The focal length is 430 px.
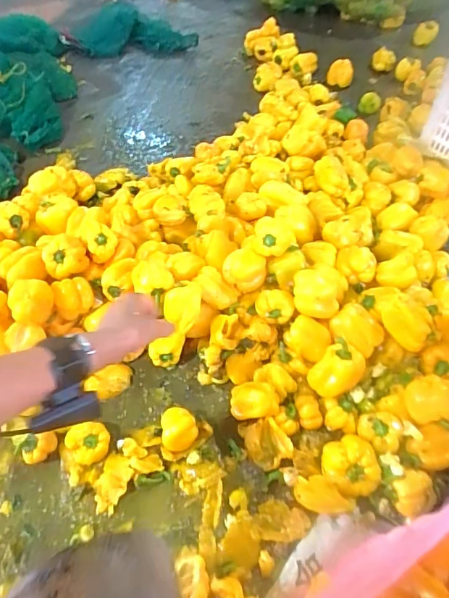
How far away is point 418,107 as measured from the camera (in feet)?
4.874

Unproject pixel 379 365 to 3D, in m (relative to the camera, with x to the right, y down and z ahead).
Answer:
(0.290, 0.124, 0.793)

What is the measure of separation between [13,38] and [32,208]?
1095mm

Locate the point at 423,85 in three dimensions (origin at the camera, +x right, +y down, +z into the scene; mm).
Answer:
(800, -861, 1711)

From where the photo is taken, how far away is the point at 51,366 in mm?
407

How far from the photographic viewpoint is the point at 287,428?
73.6 cm

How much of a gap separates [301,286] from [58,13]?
71.16 inches

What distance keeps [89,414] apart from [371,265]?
652mm

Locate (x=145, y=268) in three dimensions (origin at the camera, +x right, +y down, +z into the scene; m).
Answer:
(-0.150, -0.057, 0.810)

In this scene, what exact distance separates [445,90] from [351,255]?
0.600 metres

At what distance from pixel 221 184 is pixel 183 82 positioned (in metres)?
0.879

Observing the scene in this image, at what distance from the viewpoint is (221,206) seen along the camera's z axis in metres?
1.021

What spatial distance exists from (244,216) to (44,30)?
140.4 cm

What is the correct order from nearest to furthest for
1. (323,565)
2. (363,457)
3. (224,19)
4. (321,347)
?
(323,565) → (363,457) → (321,347) → (224,19)

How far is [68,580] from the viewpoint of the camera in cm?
24.9

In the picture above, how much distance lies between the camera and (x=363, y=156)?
4.180 feet

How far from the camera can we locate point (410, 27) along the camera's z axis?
6.772 feet

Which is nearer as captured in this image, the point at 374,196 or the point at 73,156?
the point at 374,196

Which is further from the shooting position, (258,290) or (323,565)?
(258,290)

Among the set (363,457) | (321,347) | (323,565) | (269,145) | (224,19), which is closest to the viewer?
(323,565)

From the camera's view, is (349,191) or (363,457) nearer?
(363,457)

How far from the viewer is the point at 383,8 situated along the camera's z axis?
196.7 centimetres

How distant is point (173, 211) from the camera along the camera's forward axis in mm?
1006
